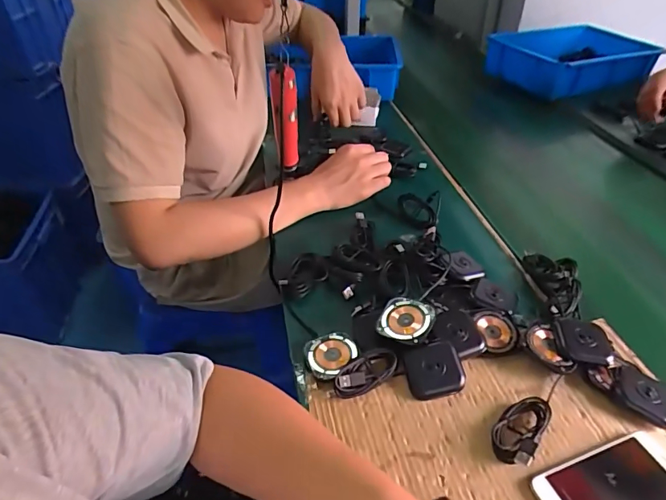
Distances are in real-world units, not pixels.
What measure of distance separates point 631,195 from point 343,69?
58.0cm

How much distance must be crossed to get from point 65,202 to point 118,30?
94.7 cm

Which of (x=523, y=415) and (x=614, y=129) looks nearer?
(x=523, y=415)

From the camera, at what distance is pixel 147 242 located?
652mm

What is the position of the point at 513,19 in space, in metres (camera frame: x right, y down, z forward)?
(0.682, -0.868, 1.711)

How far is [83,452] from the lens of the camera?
10.68 inches

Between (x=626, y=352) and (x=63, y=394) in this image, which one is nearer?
(x=63, y=394)

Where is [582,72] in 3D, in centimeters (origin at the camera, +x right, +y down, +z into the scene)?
(60.4, -42.9, 109.9)

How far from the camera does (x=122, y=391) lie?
0.31 meters

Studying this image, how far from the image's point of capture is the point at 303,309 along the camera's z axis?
1.930 feet

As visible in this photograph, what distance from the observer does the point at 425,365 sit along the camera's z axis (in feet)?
1.57

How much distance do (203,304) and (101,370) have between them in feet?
2.00

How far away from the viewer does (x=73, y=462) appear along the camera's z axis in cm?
26.4

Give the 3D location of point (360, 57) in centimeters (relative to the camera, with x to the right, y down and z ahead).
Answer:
(7.5, -52.9, 124.7)

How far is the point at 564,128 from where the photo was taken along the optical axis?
1.03 meters

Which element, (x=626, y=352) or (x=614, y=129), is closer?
(x=626, y=352)

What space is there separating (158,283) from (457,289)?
588 millimetres

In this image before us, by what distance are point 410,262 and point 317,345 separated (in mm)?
180

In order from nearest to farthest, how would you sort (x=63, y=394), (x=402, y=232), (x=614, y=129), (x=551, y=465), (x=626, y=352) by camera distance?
(x=63, y=394)
(x=551, y=465)
(x=626, y=352)
(x=402, y=232)
(x=614, y=129)

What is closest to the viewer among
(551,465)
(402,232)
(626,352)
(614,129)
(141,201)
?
(551,465)

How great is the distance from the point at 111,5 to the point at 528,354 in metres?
0.71

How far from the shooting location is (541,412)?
44.4 cm

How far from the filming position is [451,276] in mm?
600
